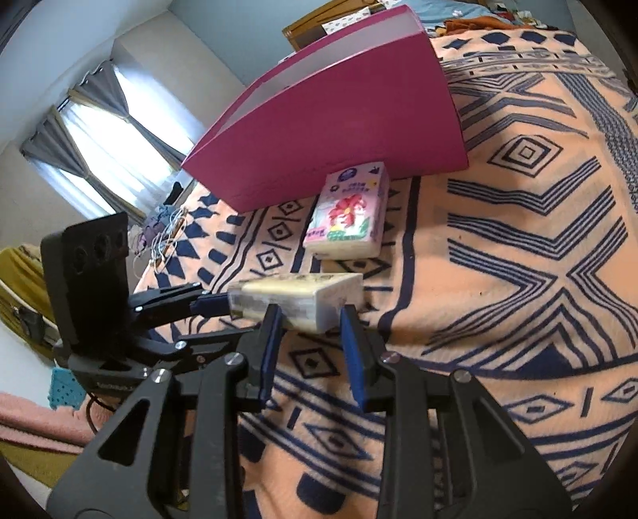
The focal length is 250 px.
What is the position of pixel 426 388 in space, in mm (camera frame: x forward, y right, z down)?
(61, 36, 43)

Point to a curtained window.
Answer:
(99, 139)

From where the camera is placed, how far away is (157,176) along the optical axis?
2.148m

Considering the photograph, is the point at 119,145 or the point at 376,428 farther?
the point at 119,145

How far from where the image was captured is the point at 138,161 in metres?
1.955

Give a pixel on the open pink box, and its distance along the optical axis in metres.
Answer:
(339,132), 0.162 metres

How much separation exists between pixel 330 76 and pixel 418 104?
0.057 metres

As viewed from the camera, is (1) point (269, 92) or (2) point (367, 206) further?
(1) point (269, 92)

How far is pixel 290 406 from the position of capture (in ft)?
0.446

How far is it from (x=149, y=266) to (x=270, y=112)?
50.9cm

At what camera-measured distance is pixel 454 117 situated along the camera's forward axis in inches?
4.64

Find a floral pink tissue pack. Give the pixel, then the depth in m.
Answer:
[347,215], 0.161 m

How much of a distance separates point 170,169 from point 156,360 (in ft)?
8.912

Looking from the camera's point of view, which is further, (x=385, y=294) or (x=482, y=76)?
(x=482, y=76)

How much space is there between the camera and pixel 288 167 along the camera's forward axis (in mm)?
214

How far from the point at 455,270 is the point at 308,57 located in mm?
368

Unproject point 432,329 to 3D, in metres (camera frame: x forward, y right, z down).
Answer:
(0.115, 0.066, 0.042)

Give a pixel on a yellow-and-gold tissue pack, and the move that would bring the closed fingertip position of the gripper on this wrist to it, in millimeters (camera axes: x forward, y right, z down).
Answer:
(295, 293), offset (-6, -8, -15)

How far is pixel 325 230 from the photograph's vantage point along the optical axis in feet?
0.543

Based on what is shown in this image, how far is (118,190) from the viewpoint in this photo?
1853 millimetres

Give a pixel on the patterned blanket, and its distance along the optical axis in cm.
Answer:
(518, 239), 10.4 cm

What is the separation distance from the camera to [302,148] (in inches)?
7.39
